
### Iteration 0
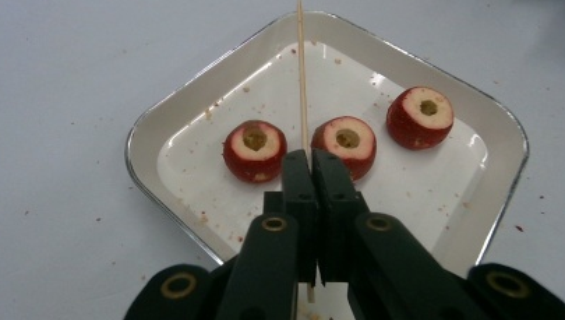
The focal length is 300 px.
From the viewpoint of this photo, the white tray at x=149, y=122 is 5.6in away.
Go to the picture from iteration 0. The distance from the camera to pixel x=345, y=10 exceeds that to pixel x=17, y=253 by 3.9in.
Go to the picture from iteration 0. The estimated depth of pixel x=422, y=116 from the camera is 5.7in.

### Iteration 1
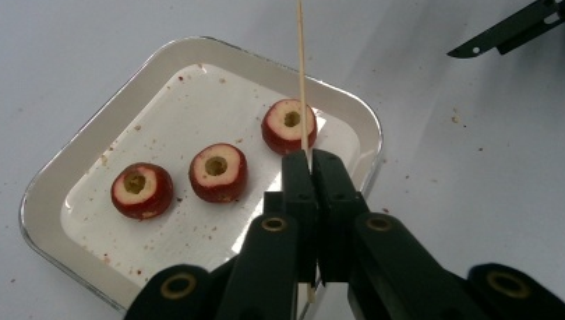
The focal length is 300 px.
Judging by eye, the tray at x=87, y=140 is 6.6in from the camera.
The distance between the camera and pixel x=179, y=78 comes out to 7.9in.
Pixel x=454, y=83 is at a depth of 7.9in.
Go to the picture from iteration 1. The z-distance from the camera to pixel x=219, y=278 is 2.4in.

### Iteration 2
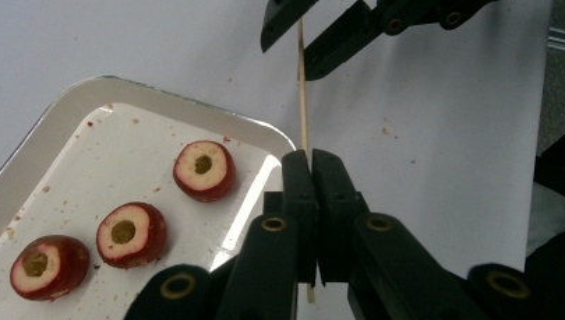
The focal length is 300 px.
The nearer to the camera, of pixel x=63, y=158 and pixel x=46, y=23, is pixel x=63, y=158.
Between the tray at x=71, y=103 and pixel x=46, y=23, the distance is 3.8in.
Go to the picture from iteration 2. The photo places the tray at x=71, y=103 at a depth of 6.9in.

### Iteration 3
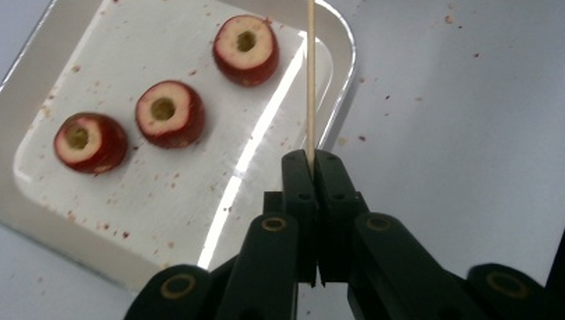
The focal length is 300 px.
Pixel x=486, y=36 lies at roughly 6.0in from the camera.
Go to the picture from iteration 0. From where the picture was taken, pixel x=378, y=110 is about 6.7in away.
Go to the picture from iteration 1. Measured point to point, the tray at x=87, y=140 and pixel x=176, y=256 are 3.3in apart.
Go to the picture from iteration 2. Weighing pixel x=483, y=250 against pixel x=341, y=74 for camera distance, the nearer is pixel x=483, y=250.
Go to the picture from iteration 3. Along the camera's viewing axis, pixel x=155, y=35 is 6.2in out.
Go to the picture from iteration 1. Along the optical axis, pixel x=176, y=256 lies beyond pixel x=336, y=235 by 3.0in.
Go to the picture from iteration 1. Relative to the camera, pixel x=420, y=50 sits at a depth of 8.5in.
